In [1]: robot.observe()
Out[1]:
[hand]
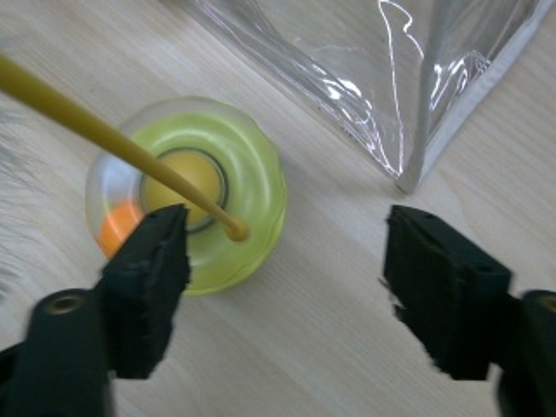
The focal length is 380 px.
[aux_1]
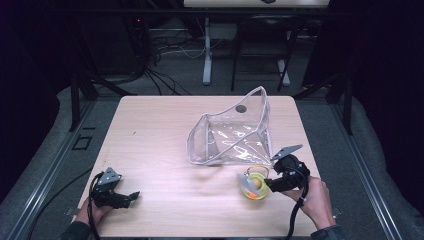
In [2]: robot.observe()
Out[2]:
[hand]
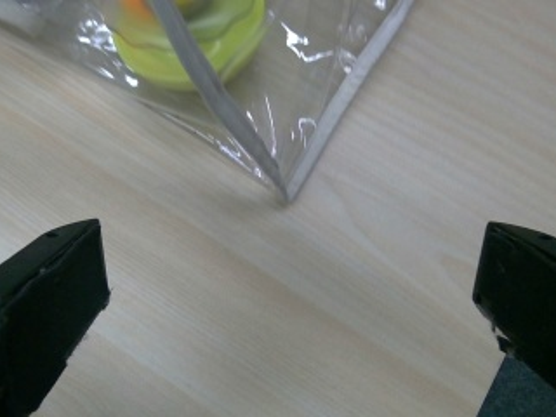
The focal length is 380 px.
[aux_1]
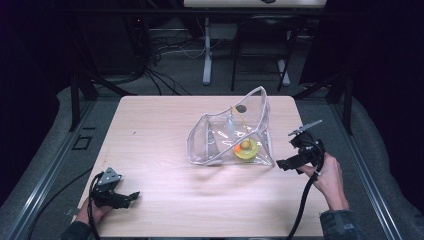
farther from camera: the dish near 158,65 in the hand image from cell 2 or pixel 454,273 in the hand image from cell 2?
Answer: Pixel 454,273 in the hand image from cell 2.
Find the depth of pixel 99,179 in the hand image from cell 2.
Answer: 0.224 meters.
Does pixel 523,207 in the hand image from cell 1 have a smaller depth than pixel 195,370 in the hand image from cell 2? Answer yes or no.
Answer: No.
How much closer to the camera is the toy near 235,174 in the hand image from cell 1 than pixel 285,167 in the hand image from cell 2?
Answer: 0.071 meters.
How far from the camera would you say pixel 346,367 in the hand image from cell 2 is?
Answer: 0.215 meters.
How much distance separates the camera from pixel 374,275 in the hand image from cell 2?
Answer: 0.226 meters.
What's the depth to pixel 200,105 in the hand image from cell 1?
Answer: 0.165 meters.
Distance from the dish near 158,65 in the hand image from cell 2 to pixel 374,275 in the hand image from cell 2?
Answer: 0.169 meters.
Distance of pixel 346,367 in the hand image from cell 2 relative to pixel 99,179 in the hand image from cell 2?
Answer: 0.183 meters.
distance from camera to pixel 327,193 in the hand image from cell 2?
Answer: 0.233 meters.
